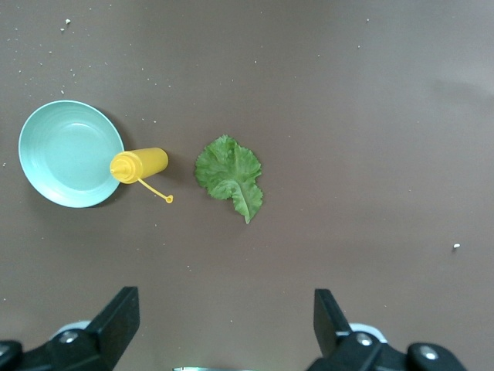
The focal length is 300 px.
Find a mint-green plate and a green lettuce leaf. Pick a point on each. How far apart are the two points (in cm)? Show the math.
Mint-green plate: pixel (69, 142), depth ≈ 56.4 cm
Green lettuce leaf: pixel (227, 166), depth ≈ 56.5 cm
Offset across the image ≈ 30.3 cm
Depth offset = 56.5 − 56.4 = 0.1 cm
Straight-line distance = √(offset across the image² + depth offset²) = √(30.3² + 0.1²) = 30.3 cm
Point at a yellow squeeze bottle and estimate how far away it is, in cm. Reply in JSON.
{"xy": [131, 166], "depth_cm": 42.6}
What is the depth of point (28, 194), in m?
0.590
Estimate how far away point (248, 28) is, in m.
0.527
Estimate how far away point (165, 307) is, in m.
0.632
